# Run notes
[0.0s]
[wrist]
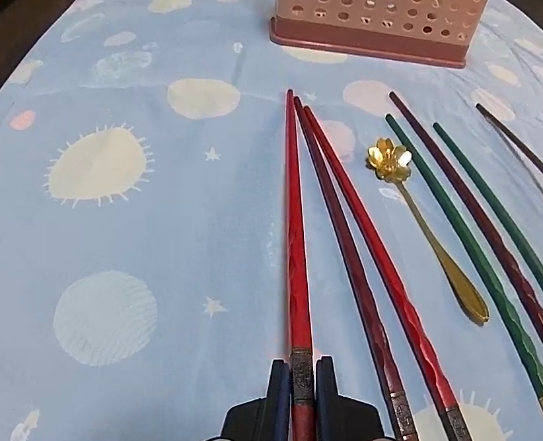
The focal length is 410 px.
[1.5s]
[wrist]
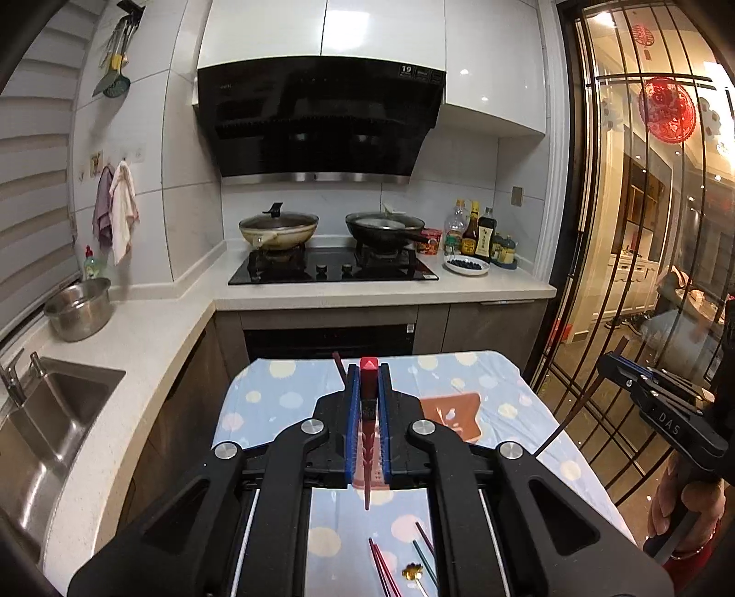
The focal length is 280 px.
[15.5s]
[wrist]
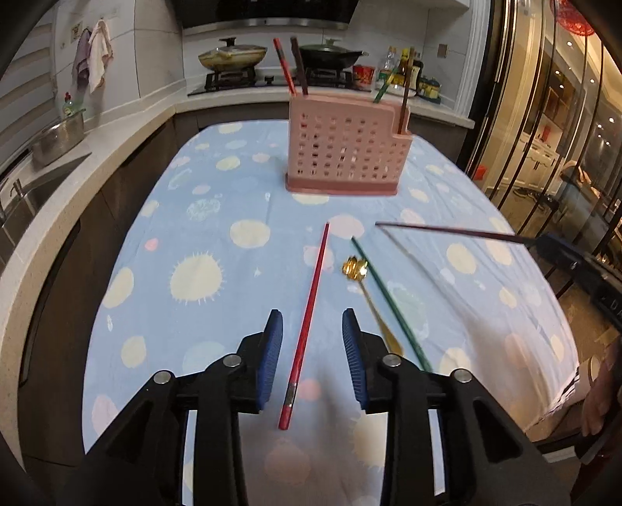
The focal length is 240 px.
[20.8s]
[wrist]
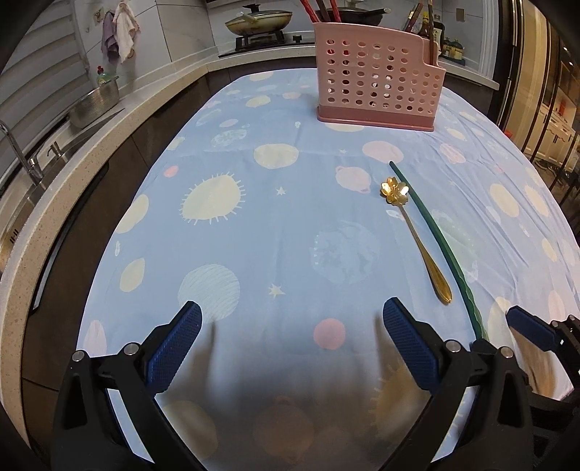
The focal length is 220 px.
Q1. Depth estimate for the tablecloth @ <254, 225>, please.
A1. Approximately 0.180 metres.

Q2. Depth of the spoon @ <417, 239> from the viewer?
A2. Approximately 0.157 metres.

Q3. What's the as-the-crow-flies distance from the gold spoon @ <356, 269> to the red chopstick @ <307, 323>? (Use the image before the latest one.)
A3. Approximately 0.078 metres.

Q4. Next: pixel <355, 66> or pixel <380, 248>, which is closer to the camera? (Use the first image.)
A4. Pixel <380, 248>.

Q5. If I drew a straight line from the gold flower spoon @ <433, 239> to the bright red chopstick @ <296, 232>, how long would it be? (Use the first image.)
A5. Approximately 0.072 metres.

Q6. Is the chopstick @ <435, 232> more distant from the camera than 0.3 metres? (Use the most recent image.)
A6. No.

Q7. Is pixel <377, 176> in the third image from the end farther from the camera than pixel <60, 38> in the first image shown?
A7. Yes.

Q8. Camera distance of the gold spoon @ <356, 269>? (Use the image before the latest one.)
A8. Approximately 0.248 metres.

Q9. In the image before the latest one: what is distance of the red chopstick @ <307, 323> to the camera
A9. Approximately 0.213 metres.

